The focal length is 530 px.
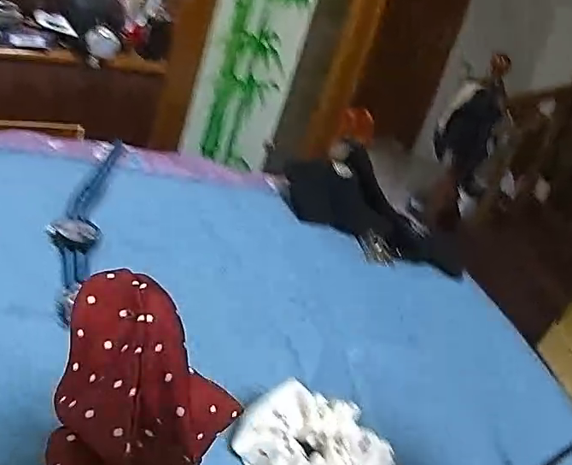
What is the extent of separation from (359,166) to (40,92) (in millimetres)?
435

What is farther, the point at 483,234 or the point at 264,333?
the point at 483,234

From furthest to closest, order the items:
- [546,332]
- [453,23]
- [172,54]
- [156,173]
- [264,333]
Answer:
[453,23] > [546,332] > [172,54] > [156,173] > [264,333]

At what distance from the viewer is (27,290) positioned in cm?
33.2

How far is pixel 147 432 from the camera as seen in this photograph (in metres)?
0.086

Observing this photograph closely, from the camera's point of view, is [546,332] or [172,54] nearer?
[172,54]

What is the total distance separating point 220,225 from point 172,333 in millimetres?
424

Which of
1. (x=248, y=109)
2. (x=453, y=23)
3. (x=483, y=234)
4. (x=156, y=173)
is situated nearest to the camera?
(x=156, y=173)

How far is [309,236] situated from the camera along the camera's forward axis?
1.929ft

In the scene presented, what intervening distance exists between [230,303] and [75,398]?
324 mm

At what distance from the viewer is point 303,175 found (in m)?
0.632

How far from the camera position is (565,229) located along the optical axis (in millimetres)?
2746

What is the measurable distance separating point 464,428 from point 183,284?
0.846 feet

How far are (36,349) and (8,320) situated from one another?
3.2cm

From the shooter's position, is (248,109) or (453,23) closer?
(248,109)

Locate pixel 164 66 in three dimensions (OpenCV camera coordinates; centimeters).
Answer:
(-16.5, -24.8, 73.5)

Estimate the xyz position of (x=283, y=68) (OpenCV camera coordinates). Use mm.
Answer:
(7, -301, 941)

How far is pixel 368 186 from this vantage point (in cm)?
64.6

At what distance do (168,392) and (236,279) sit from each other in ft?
1.154

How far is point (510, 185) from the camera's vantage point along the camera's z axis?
3.271 m

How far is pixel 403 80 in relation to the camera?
4691 mm

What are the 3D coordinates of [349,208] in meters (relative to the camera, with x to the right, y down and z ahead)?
(0.077, -0.030, 0.634)

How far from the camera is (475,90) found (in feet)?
8.891
